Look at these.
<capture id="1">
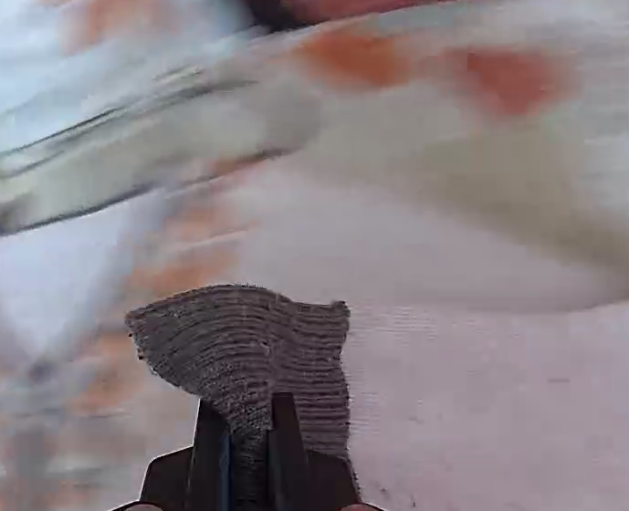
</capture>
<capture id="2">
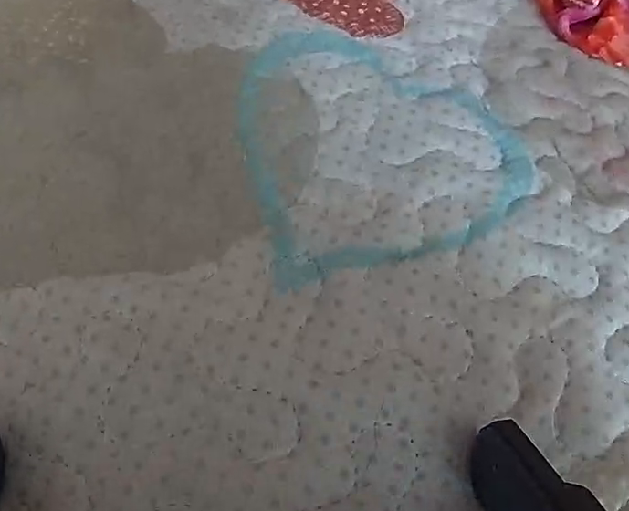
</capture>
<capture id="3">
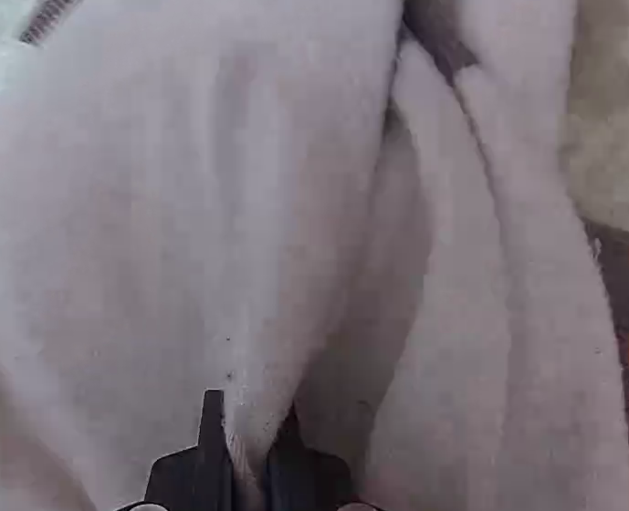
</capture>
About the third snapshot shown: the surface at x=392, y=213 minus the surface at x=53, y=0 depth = -0.210 m.
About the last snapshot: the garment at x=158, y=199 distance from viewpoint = 0.141 m.
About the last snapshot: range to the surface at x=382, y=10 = 0.142 m.
